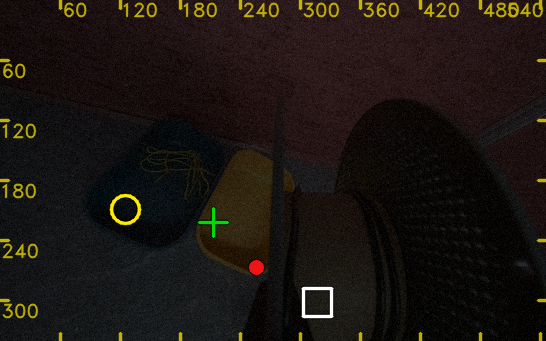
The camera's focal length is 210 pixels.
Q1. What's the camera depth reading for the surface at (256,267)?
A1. ~41.8 centimetres

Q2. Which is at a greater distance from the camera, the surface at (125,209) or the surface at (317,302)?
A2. the surface at (125,209)

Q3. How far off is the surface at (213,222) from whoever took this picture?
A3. ~45.0 centimetres

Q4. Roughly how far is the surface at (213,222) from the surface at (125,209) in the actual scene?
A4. ~16.1 centimetres

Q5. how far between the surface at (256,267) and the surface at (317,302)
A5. ~34.6 centimetres

